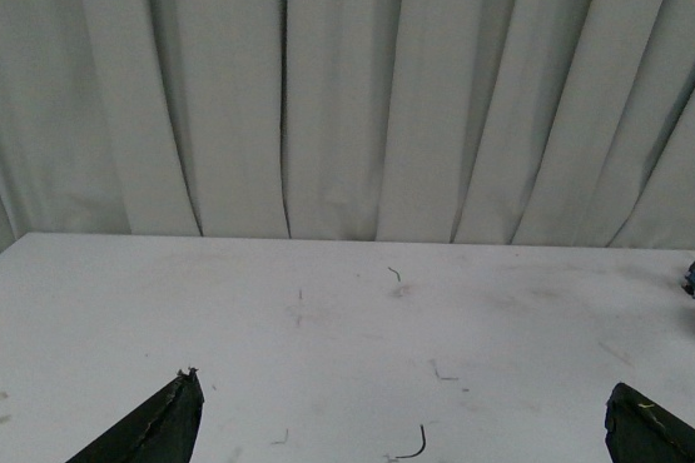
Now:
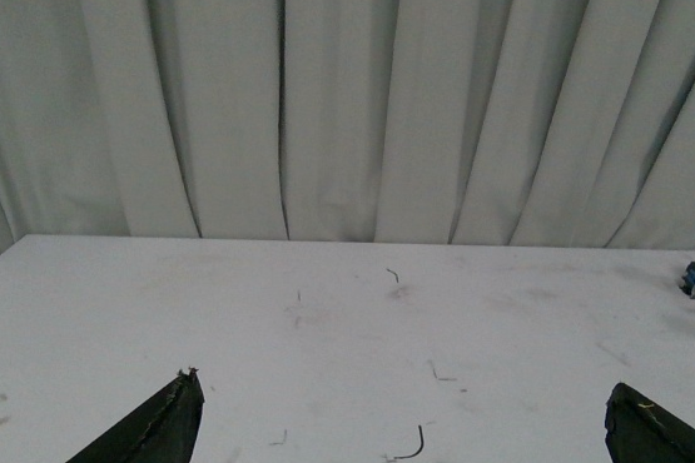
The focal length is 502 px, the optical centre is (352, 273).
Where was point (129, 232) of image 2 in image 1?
[131, 230]
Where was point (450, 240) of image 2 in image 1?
[452, 239]
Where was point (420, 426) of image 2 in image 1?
[422, 425]
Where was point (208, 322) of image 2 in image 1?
[209, 320]
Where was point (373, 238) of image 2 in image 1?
[375, 237]
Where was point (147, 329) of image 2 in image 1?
[148, 328]
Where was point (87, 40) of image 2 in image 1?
[88, 38]
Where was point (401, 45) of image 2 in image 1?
[403, 43]
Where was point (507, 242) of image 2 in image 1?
[509, 241]
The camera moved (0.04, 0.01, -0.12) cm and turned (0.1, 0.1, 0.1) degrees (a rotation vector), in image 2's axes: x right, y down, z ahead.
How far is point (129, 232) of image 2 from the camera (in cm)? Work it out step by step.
Same point in image 1: (131, 230)
Lens distortion: small
With the camera's turn undone = (131, 230) rotated by (-0.1, -0.1, -0.1) degrees = (130, 231)
Shift in x = 130 − 129 = 1 px, too small to triangulate
Depth ≈ 68.7 cm
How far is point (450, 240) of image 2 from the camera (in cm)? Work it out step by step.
Same point in image 1: (452, 239)
Lens distortion: small
With the camera's turn undone = (452, 239) rotated by (-0.1, -0.1, -0.1) degrees = (451, 240)
Shift in x = 451 − 450 = 1 px, too small to triangulate
Depth ≈ 69.2 cm
